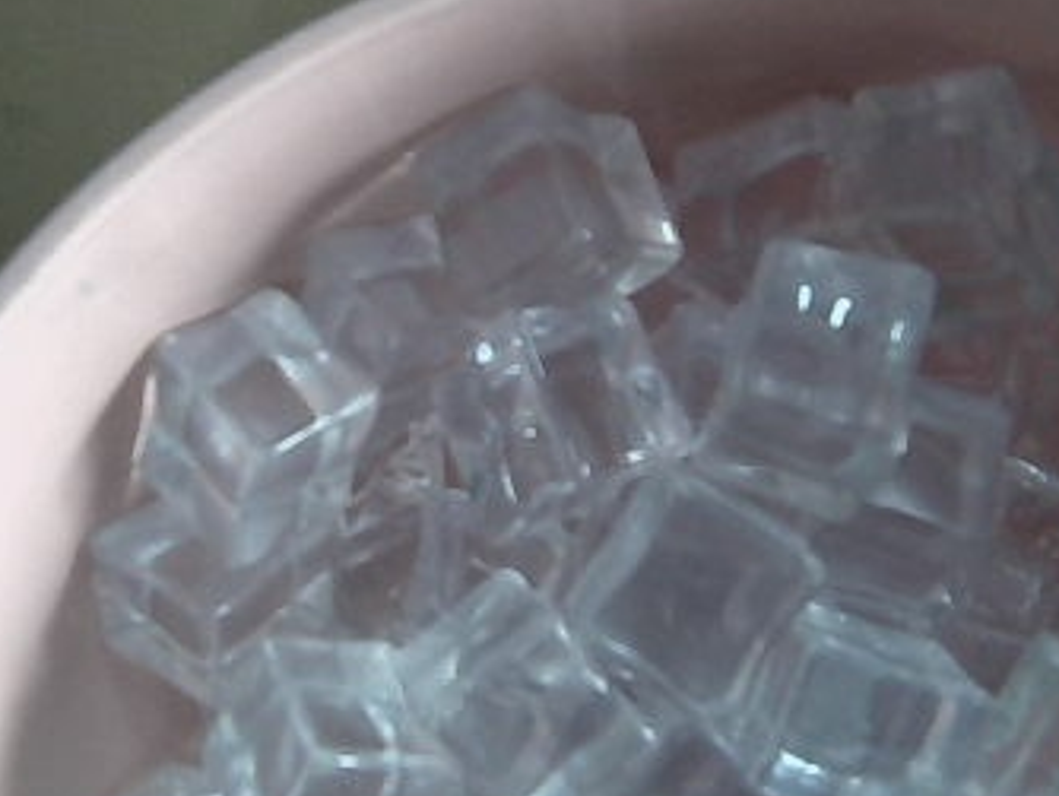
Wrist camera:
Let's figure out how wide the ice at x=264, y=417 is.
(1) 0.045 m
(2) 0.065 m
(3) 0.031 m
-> 3
